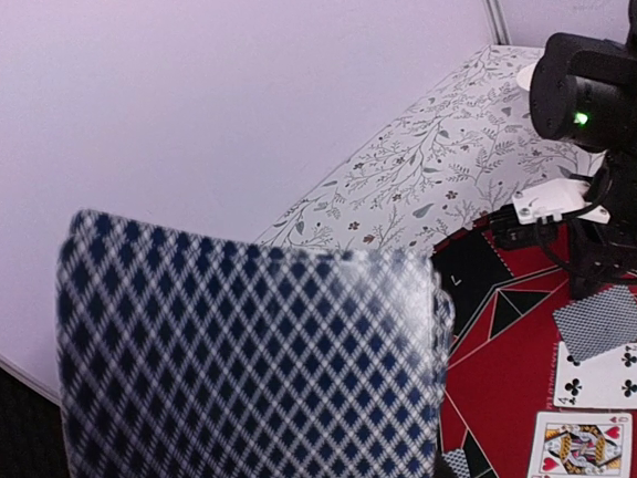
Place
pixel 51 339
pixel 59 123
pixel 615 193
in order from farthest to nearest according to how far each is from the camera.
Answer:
pixel 51 339, pixel 59 123, pixel 615 193

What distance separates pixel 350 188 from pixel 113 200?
14.02 inches

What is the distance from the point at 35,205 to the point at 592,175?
723 millimetres

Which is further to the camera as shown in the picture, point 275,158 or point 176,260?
point 275,158

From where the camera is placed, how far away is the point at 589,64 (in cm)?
16.5

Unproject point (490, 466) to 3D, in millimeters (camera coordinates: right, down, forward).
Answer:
(140, 182, 245)

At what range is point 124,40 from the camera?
0.397m

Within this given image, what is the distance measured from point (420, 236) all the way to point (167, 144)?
0.359m

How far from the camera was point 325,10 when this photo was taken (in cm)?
53.2

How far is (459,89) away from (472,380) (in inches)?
22.39

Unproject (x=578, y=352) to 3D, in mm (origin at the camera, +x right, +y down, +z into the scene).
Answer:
(230, 99, 267)

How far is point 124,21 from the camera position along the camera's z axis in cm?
38.7

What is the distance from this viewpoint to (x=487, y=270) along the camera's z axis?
376 mm

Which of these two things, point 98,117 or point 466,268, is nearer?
point 466,268

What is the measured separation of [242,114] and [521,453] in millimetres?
533

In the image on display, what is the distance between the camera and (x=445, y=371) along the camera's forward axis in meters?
0.062

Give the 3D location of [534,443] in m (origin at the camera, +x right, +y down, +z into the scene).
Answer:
(0.175, 0.163, 0.238)

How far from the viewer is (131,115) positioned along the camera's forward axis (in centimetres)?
44.0

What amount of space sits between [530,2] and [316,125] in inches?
23.14

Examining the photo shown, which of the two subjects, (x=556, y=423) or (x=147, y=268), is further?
(x=556, y=423)

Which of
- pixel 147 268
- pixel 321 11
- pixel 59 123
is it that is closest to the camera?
pixel 147 268

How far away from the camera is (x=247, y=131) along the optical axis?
541 millimetres

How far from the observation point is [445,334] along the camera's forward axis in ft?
0.205
